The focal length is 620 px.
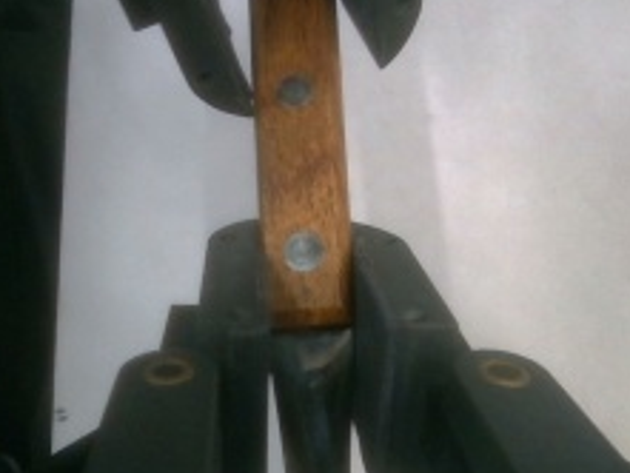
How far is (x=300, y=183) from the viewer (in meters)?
0.086

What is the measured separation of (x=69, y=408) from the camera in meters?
0.129

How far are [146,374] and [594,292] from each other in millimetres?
105

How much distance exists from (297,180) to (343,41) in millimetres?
80

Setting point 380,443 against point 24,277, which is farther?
point 24,277

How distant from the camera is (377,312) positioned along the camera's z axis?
78 millimetres

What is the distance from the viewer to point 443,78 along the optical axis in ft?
0.496

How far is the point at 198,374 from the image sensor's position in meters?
0.067

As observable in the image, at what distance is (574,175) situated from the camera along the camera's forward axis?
14.5cm

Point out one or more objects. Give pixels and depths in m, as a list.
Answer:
- handle (297, 104): 0.086 m

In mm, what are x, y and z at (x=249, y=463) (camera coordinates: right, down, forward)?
(-8, 27, 73)

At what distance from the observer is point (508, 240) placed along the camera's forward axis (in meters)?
0.140

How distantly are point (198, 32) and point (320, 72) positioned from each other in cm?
2.0

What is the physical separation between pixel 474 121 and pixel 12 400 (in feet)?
0.442

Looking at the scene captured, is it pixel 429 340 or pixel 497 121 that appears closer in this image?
pixel 429 340

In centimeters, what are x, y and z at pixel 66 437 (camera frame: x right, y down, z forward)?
(-5.3, 4.3, 12.6)

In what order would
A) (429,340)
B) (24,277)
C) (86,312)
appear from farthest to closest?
1. (24,277)
2. (86,312)
3. (429,340)

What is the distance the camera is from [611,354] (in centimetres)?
13.4
